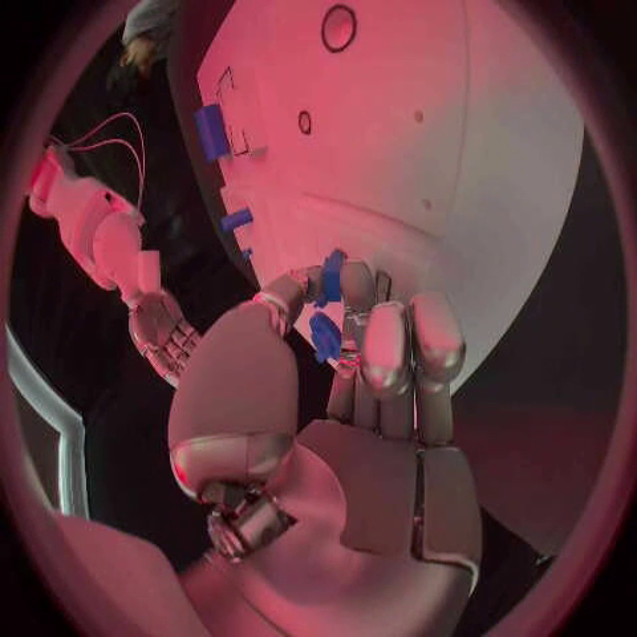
depth reading for the board near (450,174): 0.057 m
measured distance the spot at (368,195) to the board near (450,174): 0.046 m
the spot at (215,163) depth value: 0.254 m
